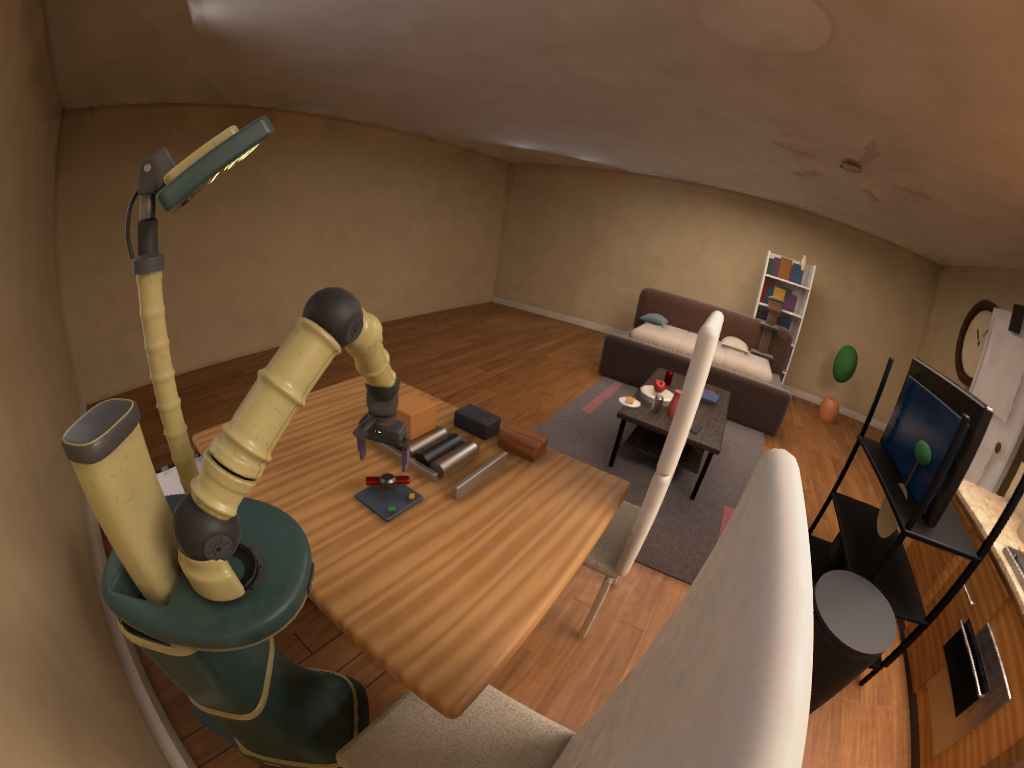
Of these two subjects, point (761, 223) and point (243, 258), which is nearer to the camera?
point (243, 258)

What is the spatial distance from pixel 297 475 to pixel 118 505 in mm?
781

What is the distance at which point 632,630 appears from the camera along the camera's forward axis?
59.61 inches

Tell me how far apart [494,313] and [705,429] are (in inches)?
184.71

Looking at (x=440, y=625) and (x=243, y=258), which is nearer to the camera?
(x=440, y=625)

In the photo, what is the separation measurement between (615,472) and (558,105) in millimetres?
3086

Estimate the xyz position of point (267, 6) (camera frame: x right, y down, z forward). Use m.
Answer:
(-1.221, -1.886, 1.048)

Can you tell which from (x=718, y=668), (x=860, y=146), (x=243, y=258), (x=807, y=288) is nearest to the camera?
(x=718, y=668)

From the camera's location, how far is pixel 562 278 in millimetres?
6642

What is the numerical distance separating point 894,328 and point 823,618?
5635mm

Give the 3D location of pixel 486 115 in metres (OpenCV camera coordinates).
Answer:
(-0.265, -2.791, 3.466)

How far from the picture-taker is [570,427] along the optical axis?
3.238 meters

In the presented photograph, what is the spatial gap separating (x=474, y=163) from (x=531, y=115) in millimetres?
2747

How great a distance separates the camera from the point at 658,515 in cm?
229.1

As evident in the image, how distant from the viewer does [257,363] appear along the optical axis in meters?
3.578

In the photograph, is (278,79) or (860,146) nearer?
(860,146)

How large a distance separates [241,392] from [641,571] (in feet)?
11.253

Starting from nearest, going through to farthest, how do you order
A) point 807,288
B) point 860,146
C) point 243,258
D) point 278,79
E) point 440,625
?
1. point 440,625
2. point 860,146
3. point 278,79
4. point 243,258
5. point 807,288

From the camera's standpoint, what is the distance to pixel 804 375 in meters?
4.829

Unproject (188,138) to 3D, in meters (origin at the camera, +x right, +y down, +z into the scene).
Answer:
(-3.006, -2.281, 2.296)

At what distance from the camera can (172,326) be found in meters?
2.866

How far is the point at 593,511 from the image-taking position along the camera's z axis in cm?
116.7

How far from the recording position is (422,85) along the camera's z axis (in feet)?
8.488
